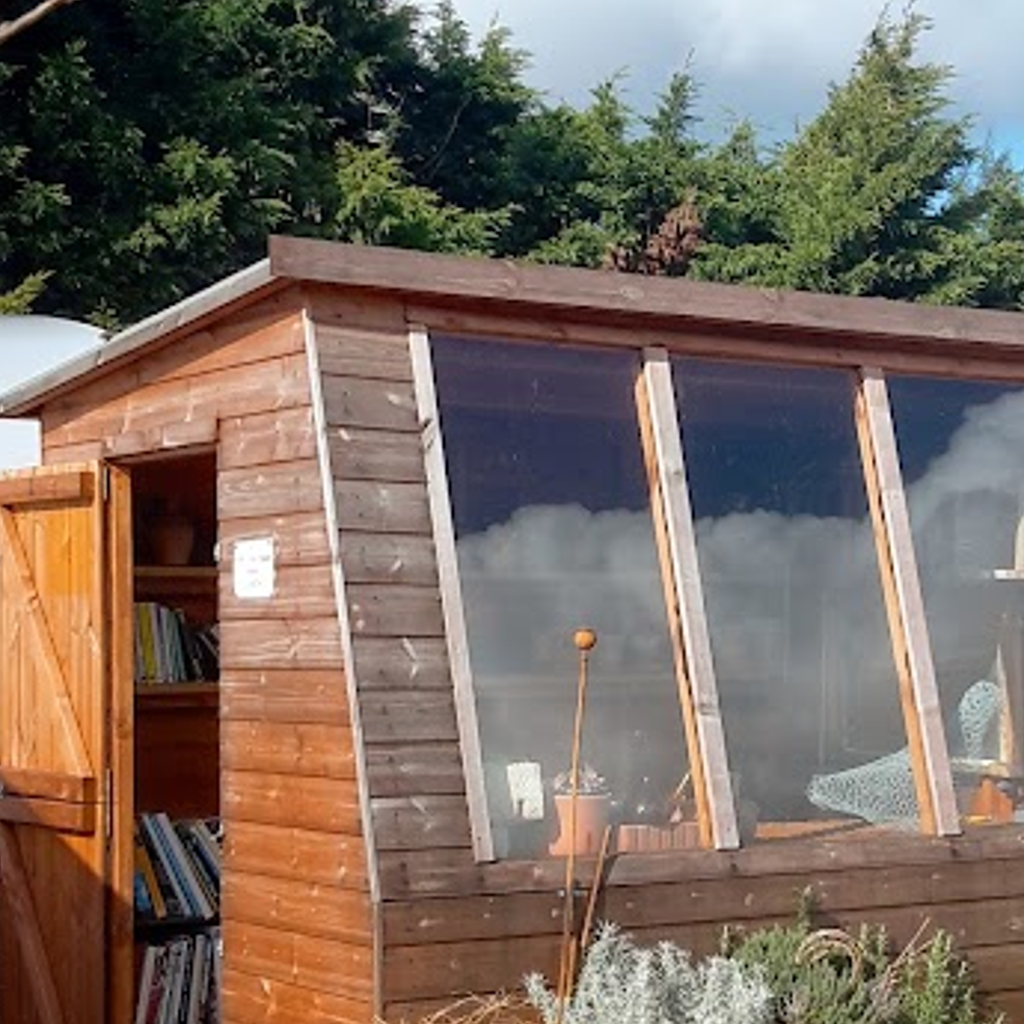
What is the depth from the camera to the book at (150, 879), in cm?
649.2
